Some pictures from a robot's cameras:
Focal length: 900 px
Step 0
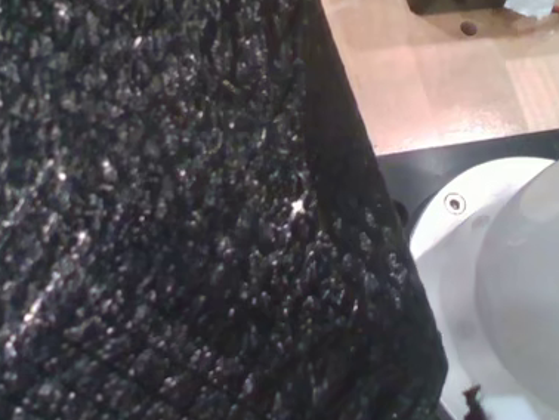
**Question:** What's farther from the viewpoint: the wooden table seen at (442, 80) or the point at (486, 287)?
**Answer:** the wooden table seen at (442, 80)

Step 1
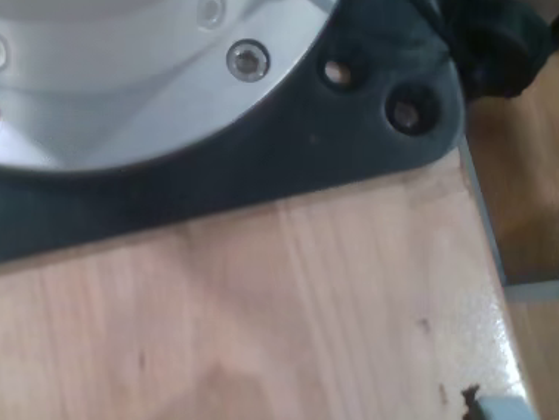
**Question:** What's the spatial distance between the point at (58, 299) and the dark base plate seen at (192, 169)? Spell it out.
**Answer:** four centimetres

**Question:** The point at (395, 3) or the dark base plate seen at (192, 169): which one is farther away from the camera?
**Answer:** the point at (395, 3)

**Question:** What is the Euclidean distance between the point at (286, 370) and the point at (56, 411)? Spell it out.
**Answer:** five centimetres

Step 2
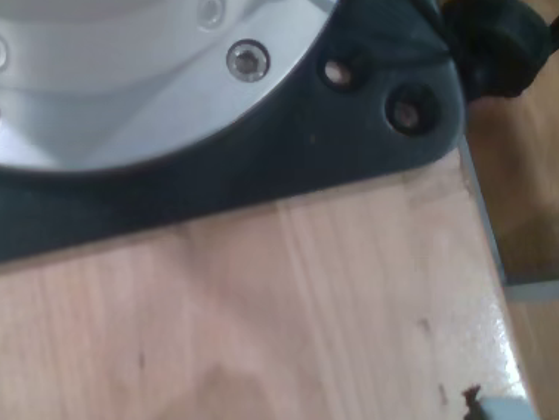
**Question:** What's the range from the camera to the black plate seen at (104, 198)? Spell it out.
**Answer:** seventeen centimetres

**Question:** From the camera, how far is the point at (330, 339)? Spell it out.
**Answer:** twenty centimetres

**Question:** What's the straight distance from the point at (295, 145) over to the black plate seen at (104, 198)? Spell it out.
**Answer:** four centimetres

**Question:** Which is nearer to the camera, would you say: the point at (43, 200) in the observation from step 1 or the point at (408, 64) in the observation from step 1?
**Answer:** the point at (43, 200) in the observation from step 1

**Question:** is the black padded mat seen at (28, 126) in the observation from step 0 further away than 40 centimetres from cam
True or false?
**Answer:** false

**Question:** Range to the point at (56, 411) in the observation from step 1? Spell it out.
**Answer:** eighteen centimetres

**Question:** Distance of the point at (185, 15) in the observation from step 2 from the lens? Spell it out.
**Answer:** eleven centimetres

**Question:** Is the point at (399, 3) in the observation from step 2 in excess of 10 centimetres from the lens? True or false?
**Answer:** true

